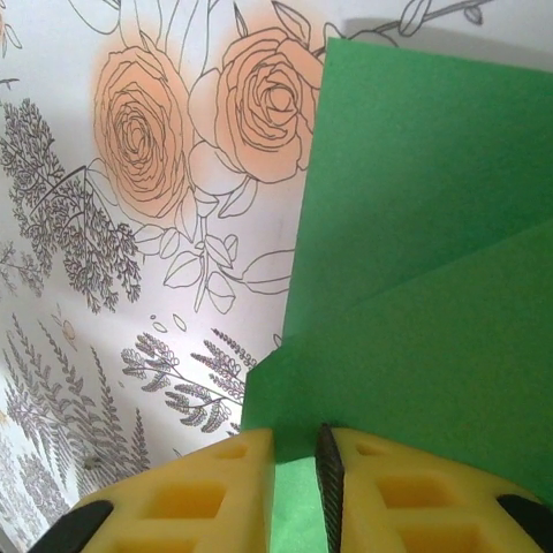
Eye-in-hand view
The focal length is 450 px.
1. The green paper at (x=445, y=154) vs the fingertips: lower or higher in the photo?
higher
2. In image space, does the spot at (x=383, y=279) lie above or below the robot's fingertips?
above
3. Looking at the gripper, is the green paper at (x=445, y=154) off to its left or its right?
right
